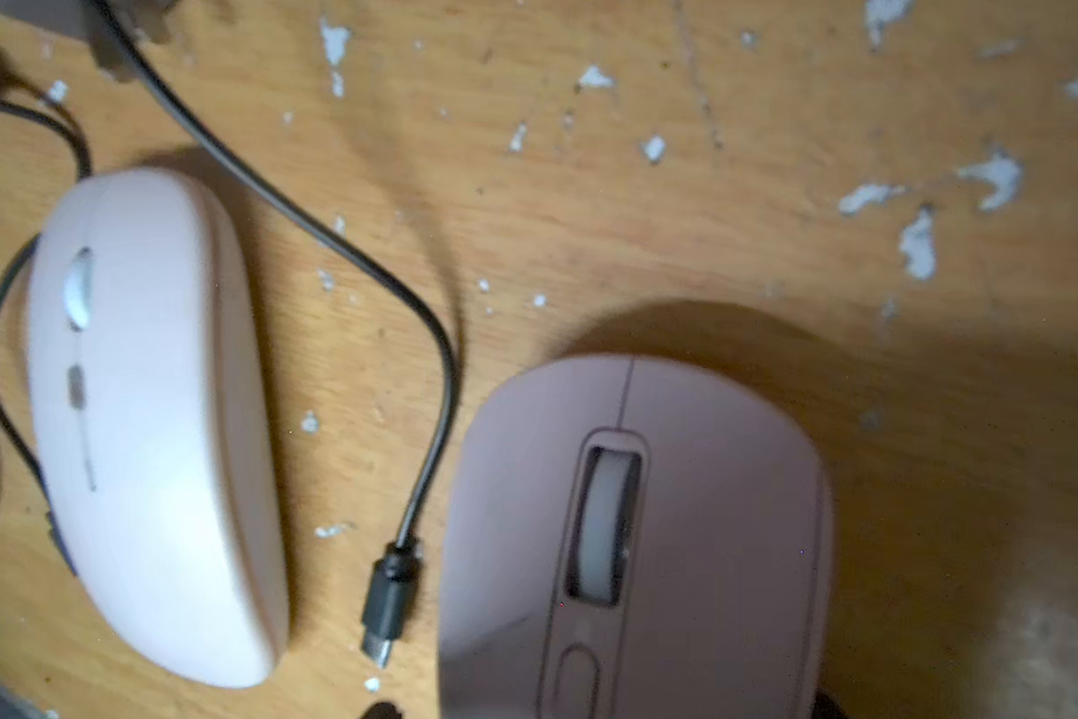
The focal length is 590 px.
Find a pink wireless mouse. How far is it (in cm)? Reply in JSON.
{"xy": [632, 563], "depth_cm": 7.8}
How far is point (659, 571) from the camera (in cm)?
7.7
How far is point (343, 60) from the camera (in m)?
0.11
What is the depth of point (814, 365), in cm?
9.2
